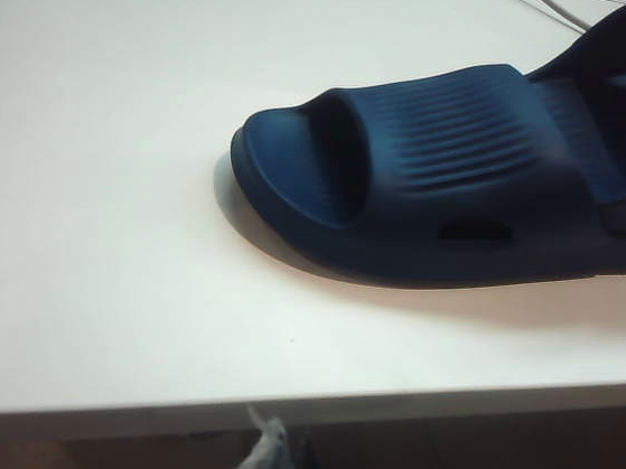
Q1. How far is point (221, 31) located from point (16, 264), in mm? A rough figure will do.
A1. 248

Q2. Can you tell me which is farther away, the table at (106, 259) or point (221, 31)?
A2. point (221, 31)

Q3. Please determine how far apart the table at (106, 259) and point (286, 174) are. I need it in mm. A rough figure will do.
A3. 88

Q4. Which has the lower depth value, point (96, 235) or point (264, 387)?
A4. point (264, 387)

